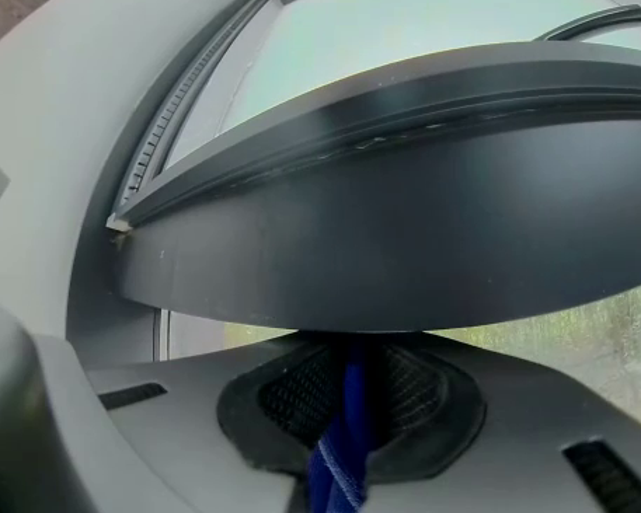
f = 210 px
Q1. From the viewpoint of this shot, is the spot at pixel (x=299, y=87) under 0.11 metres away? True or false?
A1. false

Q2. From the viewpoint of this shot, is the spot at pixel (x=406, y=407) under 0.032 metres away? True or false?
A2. false

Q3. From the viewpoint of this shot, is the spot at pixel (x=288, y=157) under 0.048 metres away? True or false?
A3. false

